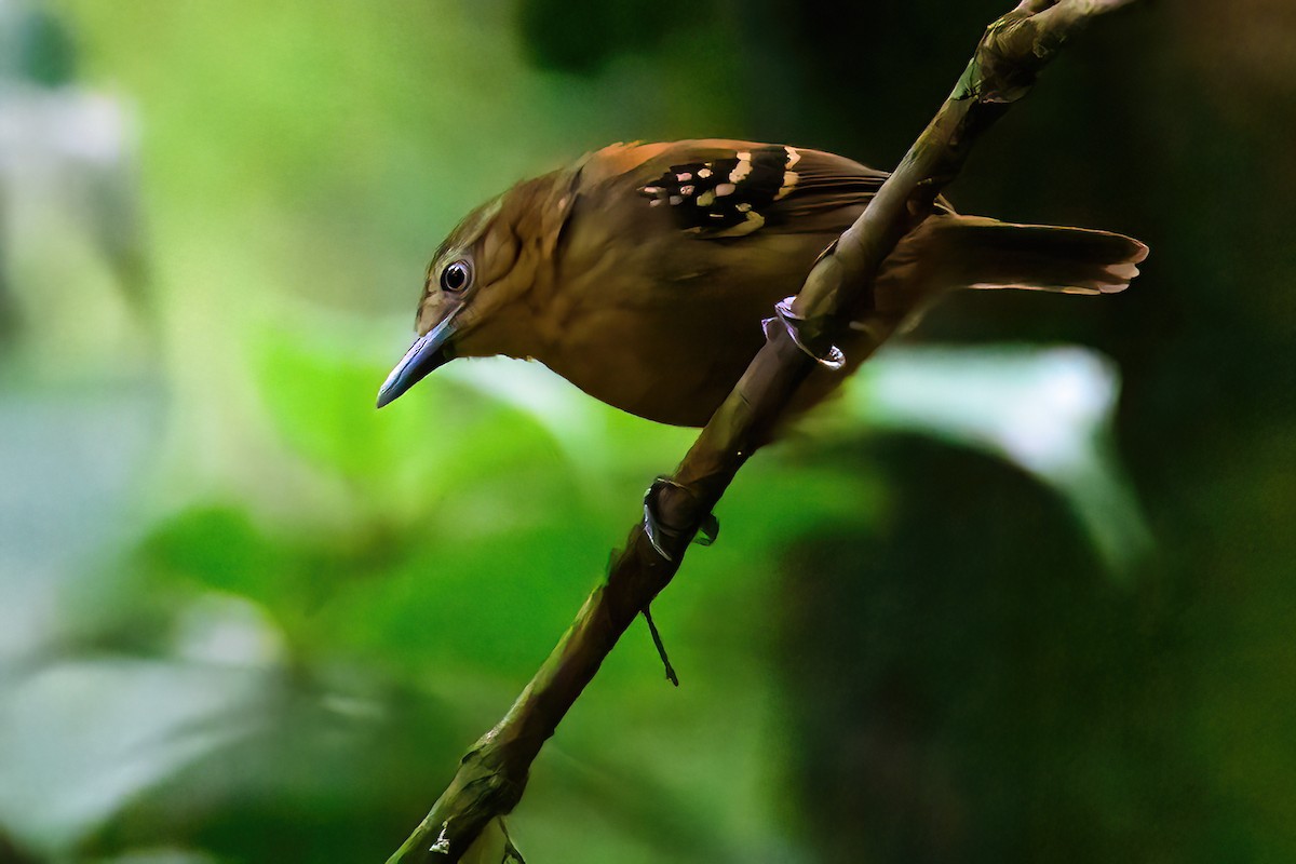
What's the camera's distance to the bird at <704, 268>? Approximately 11 inches.
What's the camera's distance to point <567, 177>? Approximately 12 inches.
What's the camera's distance to point <93, 467>? Approximately 12 inches.
What's the camera's distance to point <1246, 437>? Approximately 12 inches.
What's the camera's distance to point <1118, 390>? Approximately 12 inches.
Tell me the distance between point <567, 177> and point <1118, 390>. Approximately 4 inches.
What's the distance between the bird at <704, 268> and point <1246, 437>? Approximately 4 inches.
